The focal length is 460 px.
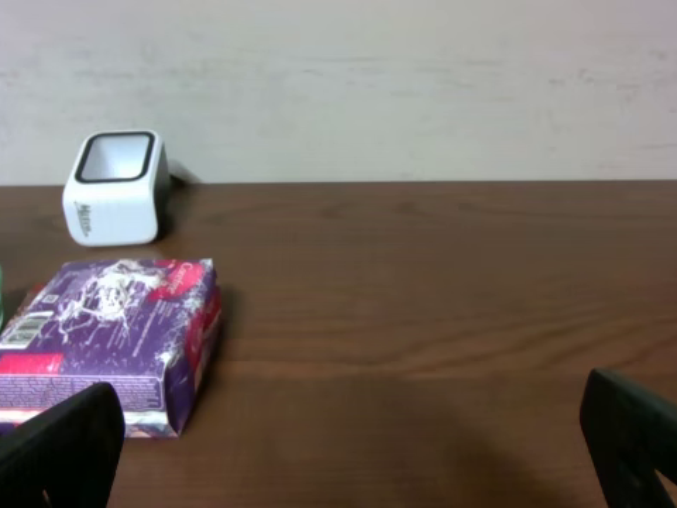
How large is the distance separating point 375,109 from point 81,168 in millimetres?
339

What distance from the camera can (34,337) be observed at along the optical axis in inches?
10.64

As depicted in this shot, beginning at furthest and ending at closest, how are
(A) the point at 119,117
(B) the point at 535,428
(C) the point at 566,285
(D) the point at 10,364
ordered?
(A) the point at 119,117 > (C) the point at 566,285 > (B) the point at 535,428 > (D) the point at 10,364

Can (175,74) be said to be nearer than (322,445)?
No

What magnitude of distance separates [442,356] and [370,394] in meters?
0.065

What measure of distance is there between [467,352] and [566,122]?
1.301 ft

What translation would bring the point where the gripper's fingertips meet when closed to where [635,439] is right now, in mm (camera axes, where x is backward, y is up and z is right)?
(17, 2, 51)

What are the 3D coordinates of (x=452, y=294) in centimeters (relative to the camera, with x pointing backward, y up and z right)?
(-40.0, -3.5, 9.9)

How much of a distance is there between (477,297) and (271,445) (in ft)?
0.709

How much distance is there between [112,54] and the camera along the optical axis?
20.88 inches

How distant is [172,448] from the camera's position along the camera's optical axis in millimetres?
272

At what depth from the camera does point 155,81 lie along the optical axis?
1.791 feet

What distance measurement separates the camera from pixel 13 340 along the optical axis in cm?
26.9

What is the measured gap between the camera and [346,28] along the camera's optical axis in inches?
20.56

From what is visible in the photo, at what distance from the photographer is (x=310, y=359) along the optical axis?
33.4cm

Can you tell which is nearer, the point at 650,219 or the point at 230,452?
the point at 230,452

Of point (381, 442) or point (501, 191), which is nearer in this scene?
point (381, 442)

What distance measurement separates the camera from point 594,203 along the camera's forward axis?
0.555 meters

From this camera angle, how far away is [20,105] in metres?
0.558

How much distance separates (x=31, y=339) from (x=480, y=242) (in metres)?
0.395

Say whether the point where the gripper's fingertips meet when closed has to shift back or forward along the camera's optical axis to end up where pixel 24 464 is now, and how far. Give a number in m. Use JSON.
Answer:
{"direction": "back", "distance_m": 0.027}

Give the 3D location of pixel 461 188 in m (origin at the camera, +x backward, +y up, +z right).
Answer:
(-0.594, 0.085, 0.161)

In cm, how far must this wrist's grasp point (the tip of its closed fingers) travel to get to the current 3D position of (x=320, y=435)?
20.0

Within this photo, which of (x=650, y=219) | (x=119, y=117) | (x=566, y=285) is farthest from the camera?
(x=119, y=117)

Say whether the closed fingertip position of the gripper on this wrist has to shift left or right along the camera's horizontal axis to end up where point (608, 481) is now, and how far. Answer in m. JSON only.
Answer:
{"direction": "right", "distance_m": 0.051}

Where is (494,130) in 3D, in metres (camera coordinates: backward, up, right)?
(-0.586, 0.159, 0.201)

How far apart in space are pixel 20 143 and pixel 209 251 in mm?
330
